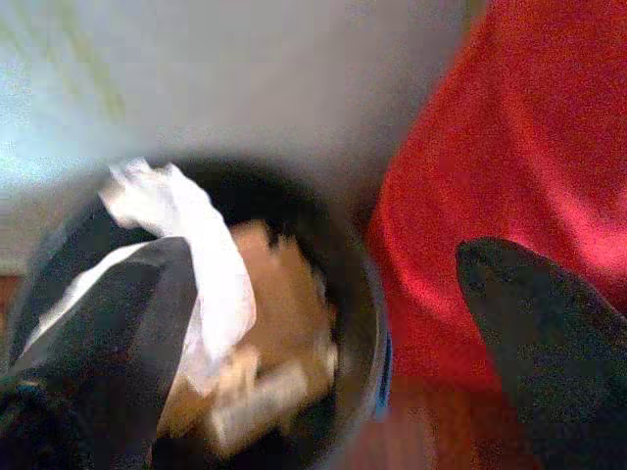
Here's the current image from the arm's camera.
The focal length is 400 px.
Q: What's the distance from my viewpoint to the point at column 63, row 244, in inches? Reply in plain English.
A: The z-distance from the camera to the point at column 63, row 244 is 14.4 inches.
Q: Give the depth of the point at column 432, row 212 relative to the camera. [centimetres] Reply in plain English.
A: From the lens, the point at column 432, row 212 is about 29.2 centimetres away.
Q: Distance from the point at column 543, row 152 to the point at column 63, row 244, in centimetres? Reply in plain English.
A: The estimated distance from the point at column 543, row 152 to the point at column 63, row 244 is 38.9 centimetres.
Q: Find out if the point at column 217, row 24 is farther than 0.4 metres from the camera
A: no
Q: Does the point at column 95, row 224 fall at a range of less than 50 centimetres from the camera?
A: yes
